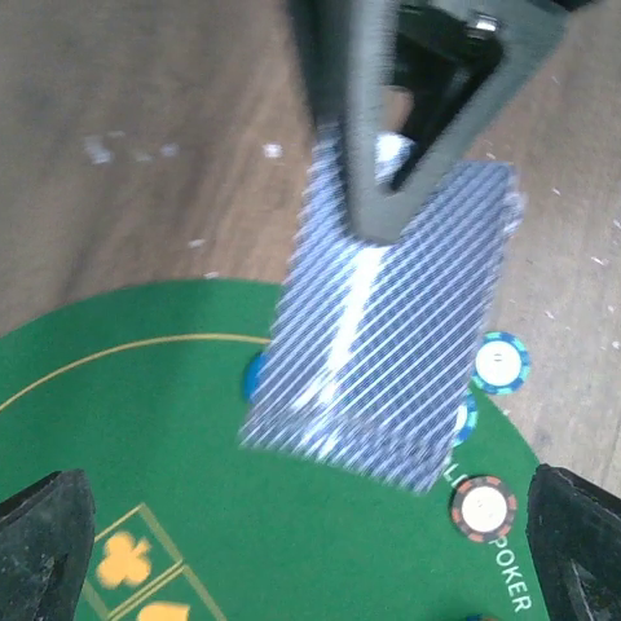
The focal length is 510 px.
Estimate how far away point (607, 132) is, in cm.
33.8
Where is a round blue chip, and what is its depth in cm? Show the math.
Location: (503, 362)
Endpoints: (492, 394), (512, 335)
Size in pixels = √((512 − 492)² + (394 − 335)²) = 62 px
Actual size ≈ 4.0 cm
Depth = focal length × actual size / size in pixels = 510 × 4.0 / 62 = 32.9 cm
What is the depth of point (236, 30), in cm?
33.6
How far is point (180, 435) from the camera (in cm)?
31.2
